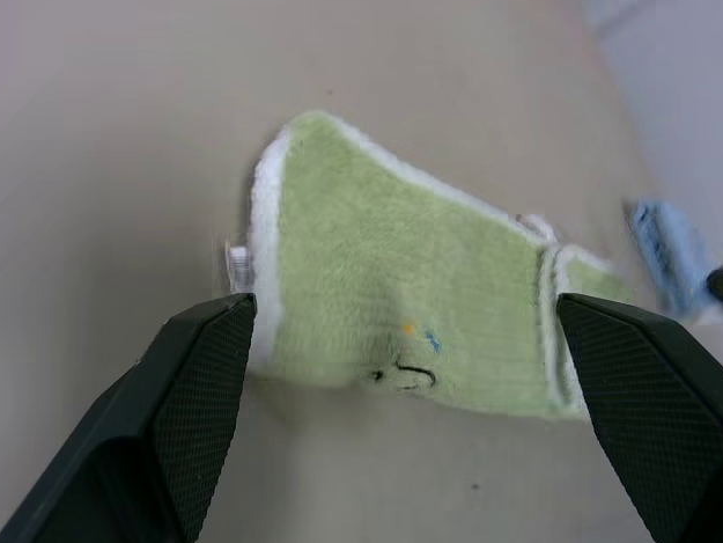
nearest to cam (the surface at (508, 331)|the surface at (159, 126)): The surface at (159, 126).
the surface at (511, 250) distance from viewpoint: 25 cm.
closest between the surface at (360, 200) and the surface at (145, 497): The surface at (145, 497).
3D distance between the surface at (145, 497) and the surface at (508, 331): 20 cm.
the surface at (85, 196) to the surface at (179, 442) straight line: 9 cm.
the surface at (179, 442) depth value: 6 cm.
depth at the surface at (85, 196): 12 cm.
